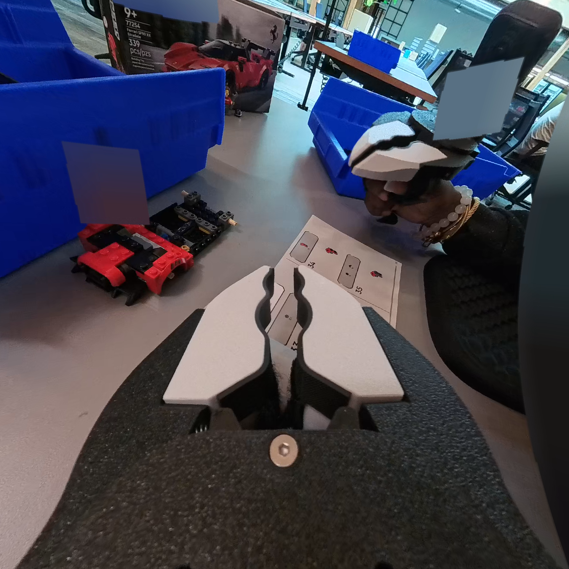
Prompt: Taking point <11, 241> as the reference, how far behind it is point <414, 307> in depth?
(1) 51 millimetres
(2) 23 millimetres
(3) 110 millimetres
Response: 3

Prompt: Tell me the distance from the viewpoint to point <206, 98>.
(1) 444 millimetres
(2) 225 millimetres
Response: 2

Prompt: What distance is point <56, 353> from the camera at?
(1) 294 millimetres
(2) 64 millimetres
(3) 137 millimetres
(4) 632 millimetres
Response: 3

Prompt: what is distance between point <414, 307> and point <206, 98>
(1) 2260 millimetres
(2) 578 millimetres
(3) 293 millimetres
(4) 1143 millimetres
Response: 3

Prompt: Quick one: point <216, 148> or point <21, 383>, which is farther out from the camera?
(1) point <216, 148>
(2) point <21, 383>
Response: 1

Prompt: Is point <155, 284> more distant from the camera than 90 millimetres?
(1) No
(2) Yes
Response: 2

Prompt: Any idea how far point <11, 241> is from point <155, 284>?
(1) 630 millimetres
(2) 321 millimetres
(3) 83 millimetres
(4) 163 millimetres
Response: 3

